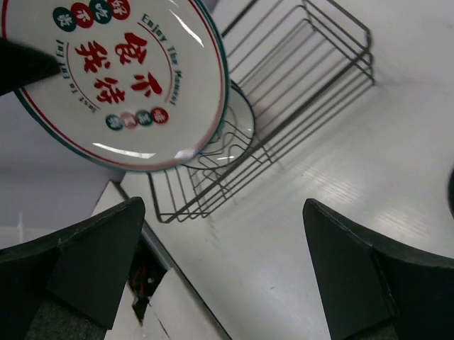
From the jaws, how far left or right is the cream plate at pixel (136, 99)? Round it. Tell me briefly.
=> 3 inches left to line up with the cream plate at pixel (136, 99).
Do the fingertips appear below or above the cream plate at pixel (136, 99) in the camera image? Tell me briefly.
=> In the camera image, the fingertips are below the cream plate at pixel (136, 99).
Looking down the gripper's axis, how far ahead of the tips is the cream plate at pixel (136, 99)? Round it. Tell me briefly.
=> 4 inches more.
